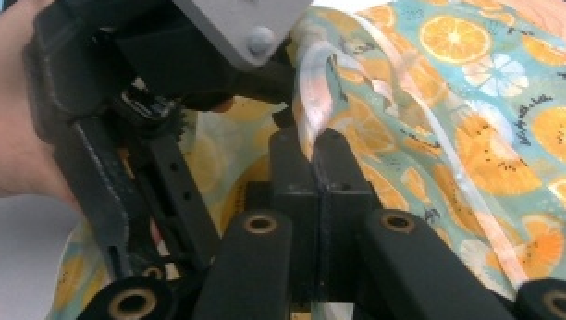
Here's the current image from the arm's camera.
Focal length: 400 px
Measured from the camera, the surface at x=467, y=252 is 8.4 in away.
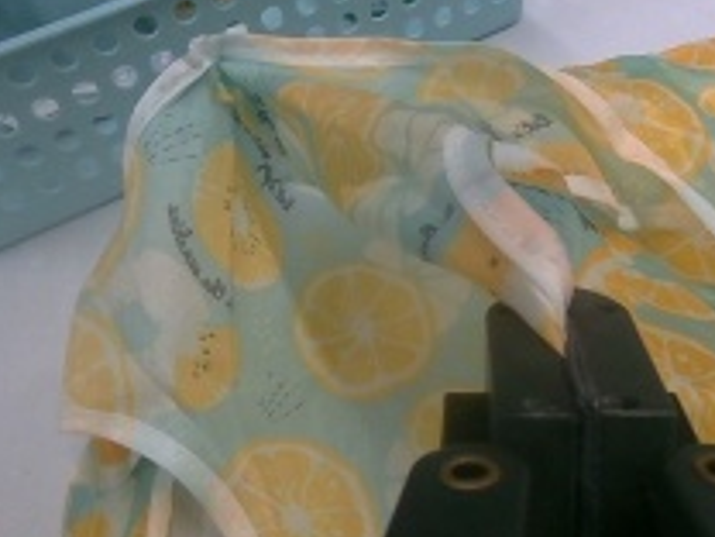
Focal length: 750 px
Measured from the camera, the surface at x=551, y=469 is 3.1 in away.
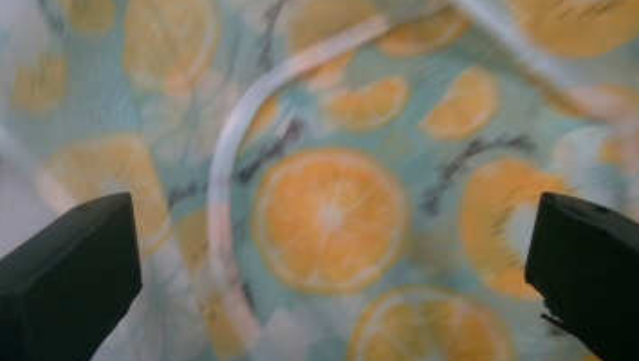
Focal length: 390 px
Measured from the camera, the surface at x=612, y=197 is 5.5 in away.
